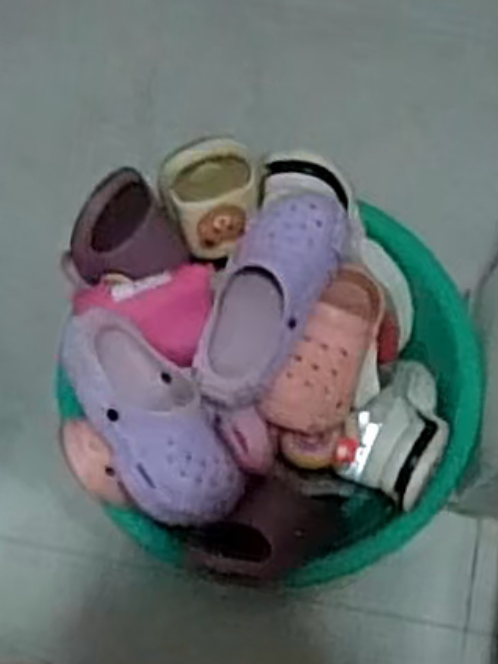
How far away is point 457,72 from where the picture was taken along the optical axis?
5.303ft

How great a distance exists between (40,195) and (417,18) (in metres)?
0.63

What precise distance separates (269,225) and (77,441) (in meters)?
0.30

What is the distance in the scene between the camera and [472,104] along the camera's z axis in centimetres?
160.9

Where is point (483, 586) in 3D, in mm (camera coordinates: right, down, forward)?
(286, 311, 1290)

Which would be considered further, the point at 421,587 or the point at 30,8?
the point at 30,8

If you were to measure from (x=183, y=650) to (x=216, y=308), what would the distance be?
1.564ft

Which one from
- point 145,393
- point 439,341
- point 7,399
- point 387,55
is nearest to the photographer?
point 145,393

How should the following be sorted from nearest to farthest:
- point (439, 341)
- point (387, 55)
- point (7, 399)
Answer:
1. point (439, 341)
2. point (7, 399)
3. point (387, 55)

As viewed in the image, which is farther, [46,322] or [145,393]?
[46,322]

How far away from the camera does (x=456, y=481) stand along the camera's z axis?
4.023 feet

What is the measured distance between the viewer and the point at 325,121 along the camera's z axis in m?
1.67

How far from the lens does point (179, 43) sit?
161.8cm

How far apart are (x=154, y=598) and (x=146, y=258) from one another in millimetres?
437

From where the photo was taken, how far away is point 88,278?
1220 millimetres

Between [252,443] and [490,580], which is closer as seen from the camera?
[252,443]

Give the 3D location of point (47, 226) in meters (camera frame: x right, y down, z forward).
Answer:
(-0.287, -0.150, 1.547)

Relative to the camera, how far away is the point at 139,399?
3.535 feet

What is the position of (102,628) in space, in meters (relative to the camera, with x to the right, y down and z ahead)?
(-0.184, 0.374, 1.338)

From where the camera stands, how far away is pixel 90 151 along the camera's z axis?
157.1 cm

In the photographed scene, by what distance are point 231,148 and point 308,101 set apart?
0.50 meters

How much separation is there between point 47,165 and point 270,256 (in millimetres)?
605

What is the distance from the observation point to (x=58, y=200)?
1560mm
